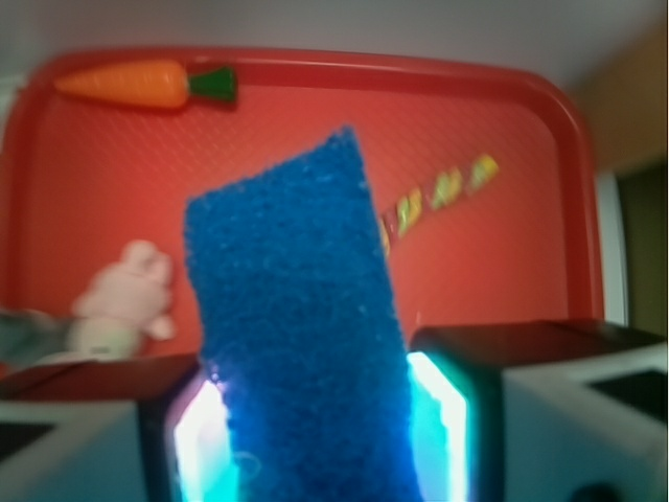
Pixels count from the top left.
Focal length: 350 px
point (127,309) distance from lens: 19.4 cm.
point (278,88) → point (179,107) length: 6.8 cm.
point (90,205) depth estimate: 21.8 cm.
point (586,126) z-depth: 23.5 cm.
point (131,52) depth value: 21.8 cm.
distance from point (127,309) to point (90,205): 7.8 cm.
